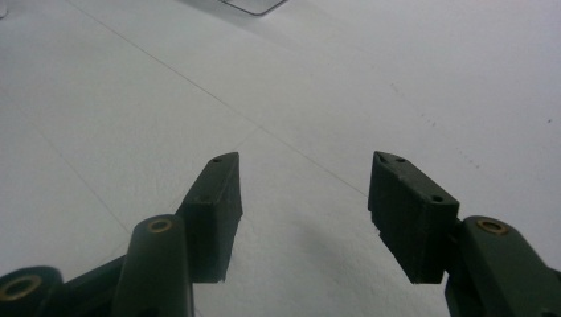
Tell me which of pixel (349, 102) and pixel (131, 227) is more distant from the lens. Pixel (349, 102).
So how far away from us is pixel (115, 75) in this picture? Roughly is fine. 21 centimeters.
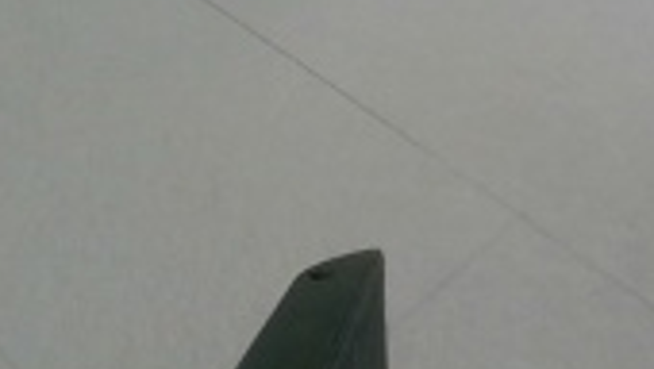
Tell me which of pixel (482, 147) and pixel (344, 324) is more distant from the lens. Pixel (482, 147).
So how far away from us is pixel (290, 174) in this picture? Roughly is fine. 19 centimeters.
